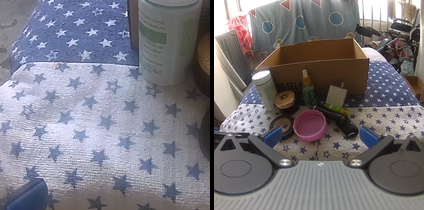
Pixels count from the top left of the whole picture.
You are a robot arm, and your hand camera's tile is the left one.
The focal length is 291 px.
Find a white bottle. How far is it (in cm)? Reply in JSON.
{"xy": [169, 23], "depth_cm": 21.4}
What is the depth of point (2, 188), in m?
0.225
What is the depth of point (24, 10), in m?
1.184
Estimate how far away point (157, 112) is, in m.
0.259
